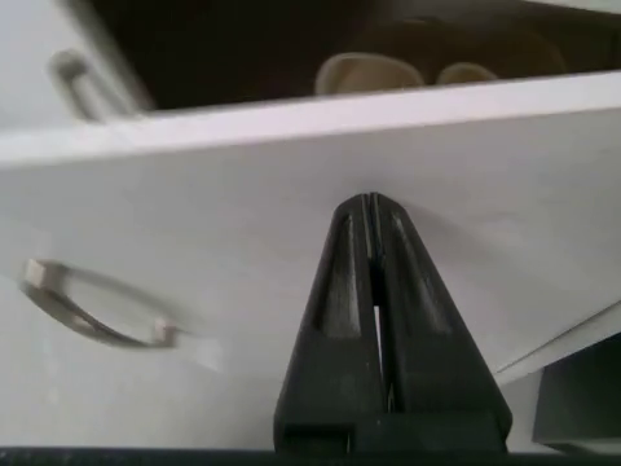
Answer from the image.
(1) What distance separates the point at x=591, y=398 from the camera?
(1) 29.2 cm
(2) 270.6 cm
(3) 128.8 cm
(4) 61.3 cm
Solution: (4) 61.3 cm
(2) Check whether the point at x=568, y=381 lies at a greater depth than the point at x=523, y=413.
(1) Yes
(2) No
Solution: (2) No
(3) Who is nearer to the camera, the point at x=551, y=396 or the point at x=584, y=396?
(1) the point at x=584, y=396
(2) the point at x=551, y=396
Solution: (1) the point at x=584, y=396
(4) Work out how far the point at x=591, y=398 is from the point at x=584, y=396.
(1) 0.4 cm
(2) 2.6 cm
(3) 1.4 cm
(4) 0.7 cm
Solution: (2) 2.6 cm
